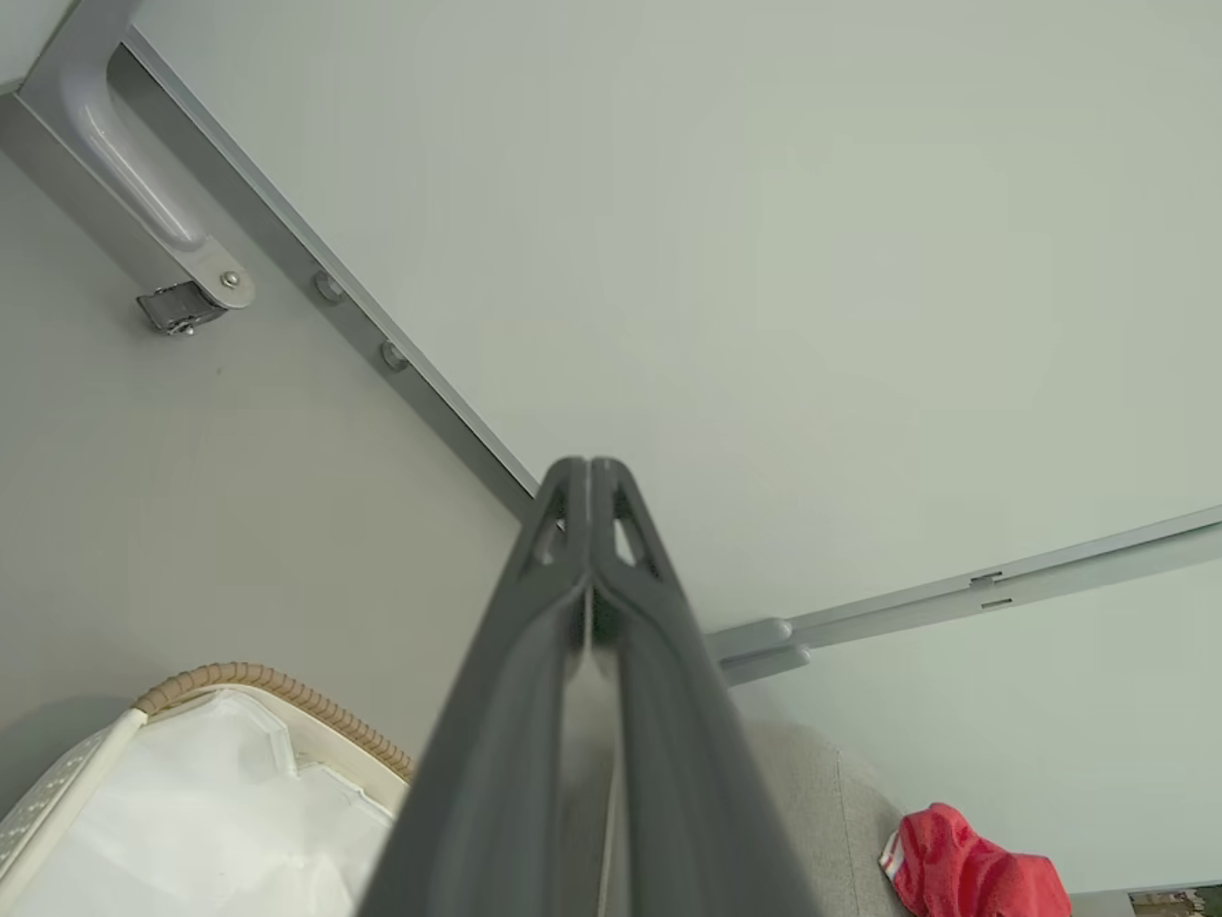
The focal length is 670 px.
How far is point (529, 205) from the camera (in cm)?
59.1
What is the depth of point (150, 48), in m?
0.55
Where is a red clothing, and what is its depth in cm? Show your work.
Pixel: (976, 894)
Opposite edges: (891, 881), (1060, 881)
Apparent size = 1060 - 891 = 169 px
Physical size ≈ 12.7 cm
Depth = focal length * physical size / apparent size = 670 * 12.7 / 169 = 50.3 cm
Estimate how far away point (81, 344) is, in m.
0.51
